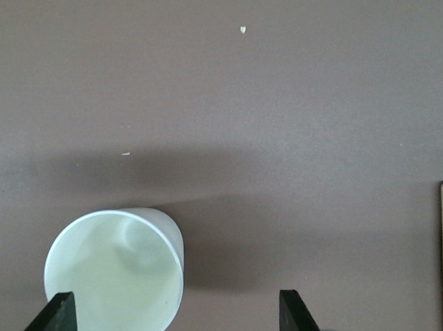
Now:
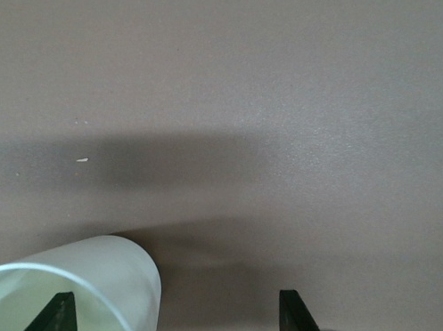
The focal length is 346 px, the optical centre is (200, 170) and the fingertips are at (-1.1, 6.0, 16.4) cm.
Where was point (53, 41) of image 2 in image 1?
[103, 67]
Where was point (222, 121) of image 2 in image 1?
[227, 125]
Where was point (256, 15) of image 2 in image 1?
[251, 51]
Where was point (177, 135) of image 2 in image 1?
[195, 136]
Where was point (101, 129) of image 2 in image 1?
[139, 132]
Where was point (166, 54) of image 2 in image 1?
[186, 78]
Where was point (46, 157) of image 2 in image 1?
[99, 152]
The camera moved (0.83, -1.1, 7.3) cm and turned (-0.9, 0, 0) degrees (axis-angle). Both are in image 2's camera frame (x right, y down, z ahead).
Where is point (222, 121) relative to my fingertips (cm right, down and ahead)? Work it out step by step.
Same point in image 1: (227, 125)
Lens distortion: small
Without the rotation = (227, 125) rotated by (0.9, 0, 0) degrees = (227, 119)
Disparity in x = 227 - 222 = 5 px, too small to triangulate
Estimated depth: about 18.3 cm
Right of the camera = (x - centre x) * depth / focal length = (222 - 200) * 18.3 / 346 = 1.2 cm
Down from the camera = (y - centre y) * depth / focal length = (121 - 170) * 18.3 / 346 = -2.6 cm
From the fingertips = (right, down, depth) - fingertips = (1.2, -2.6, 18.3) - (-1.1, 6.0, 16.4) = (2.3, -8.6, 1.9) cm
If I closed now, would that point be between the fingertips? no
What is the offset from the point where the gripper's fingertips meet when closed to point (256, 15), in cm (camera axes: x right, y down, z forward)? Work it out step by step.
Same point in image 1: (251, 51)
Lens distortion: small
Without the rotation = (251, 51) rotated by (0.9, 0, 0) degrees = (251, 45)
Disparity in y = 45 - 15 = 30 px
Pixels from centre = 45 - 170 = -125 px
Depth = (focal length * move down - pixels from centre * move ahead) / disparity = (346 * (-1.1) - (-125) * 7.3) / 30 = (-380.6 - (-912.5)) / 30 = 531.9 / 30 = 17.7 cm
Right of the camera = (x - centre x) * depth / focal length = (256 - 200) * 17.7 / 346 = 2.9 cm
Down from the camera = (y - centre y) * depth / focal length = (15 - 170) * 17.7 / 346 = -7.9 cm
From the fingertips = (right, down, depth) - fingertips = (2.9, -7.9, 17.7) - (-1.1, 6.0, 16.4) = (4.0, -13.9, 1.3) cm
If I closed now, would that point be between the fingertips? no
